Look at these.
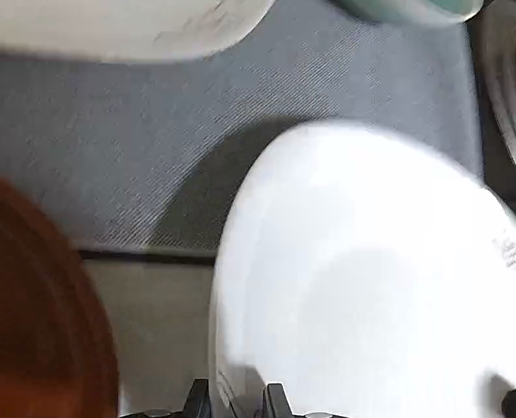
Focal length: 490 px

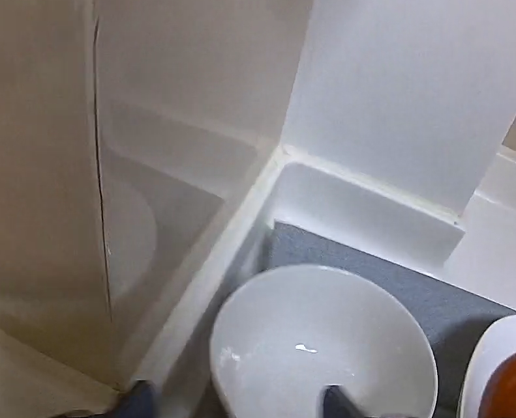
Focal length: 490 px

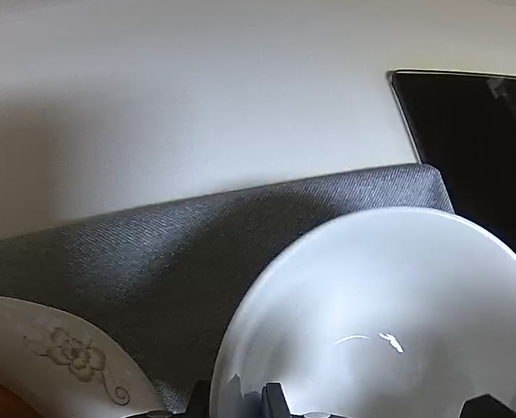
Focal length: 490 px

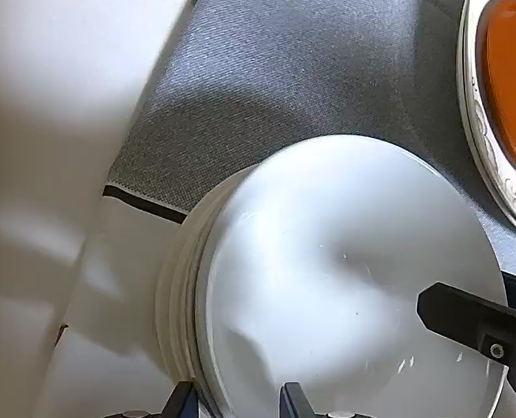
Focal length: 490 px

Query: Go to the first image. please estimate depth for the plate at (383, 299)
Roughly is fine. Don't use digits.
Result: twenty centimetres
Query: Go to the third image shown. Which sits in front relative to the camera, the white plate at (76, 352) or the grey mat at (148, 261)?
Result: the white plate
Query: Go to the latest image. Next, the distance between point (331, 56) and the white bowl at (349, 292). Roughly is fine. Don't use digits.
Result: fourteen centimetres
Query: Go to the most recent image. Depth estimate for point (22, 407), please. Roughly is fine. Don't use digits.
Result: seventeen centimetres
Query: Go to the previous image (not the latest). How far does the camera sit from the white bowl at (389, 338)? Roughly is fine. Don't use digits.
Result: seventeen centimetres
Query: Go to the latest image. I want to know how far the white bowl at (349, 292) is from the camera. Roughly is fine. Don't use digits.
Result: seventeen centimetres
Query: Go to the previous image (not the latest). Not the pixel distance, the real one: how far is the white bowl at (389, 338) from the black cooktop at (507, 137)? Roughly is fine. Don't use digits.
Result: seventeen centimetres
